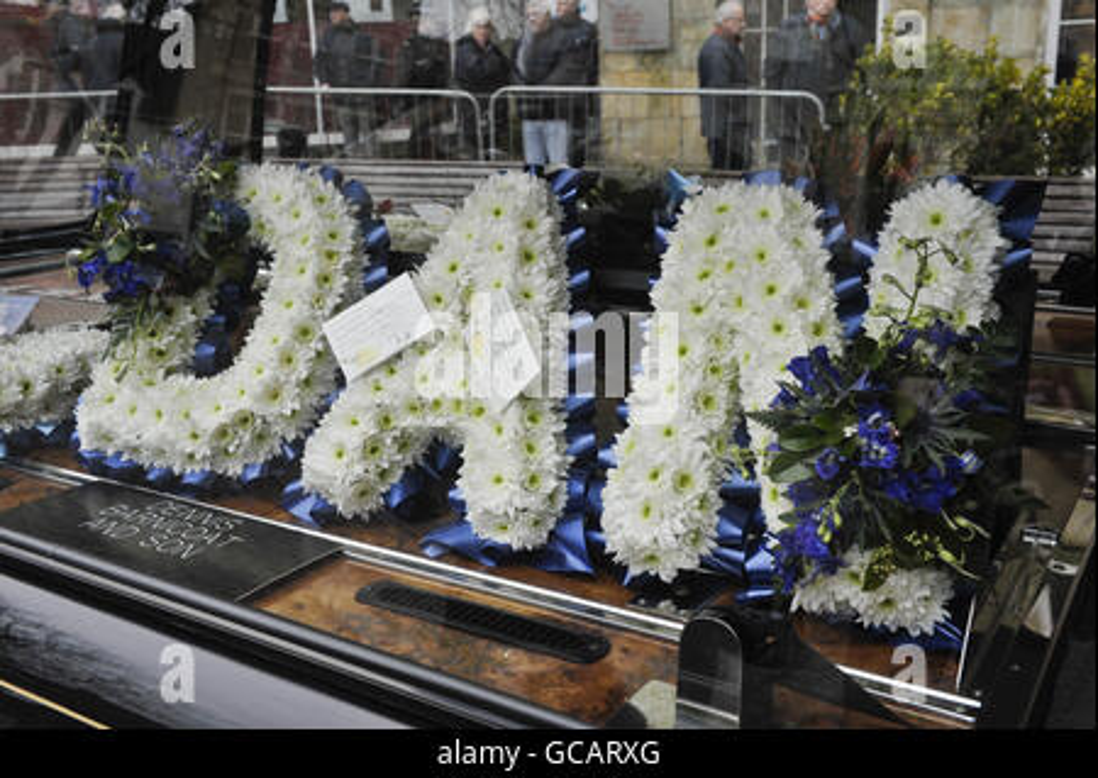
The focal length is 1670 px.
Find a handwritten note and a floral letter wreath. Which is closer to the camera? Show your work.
Handwritten note: at (379, 328), depth: about 132.1 cm
Floral letter wreath: at (935, 303), depth: about 107.7 cm
Compare the depths: 107.7 < 132.1
Answer: floral letter wreath
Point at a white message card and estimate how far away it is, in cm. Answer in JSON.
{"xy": [501, 352], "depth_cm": 125.8}
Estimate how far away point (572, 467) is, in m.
1.24
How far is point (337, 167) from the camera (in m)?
1.37
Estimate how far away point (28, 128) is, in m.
1.58
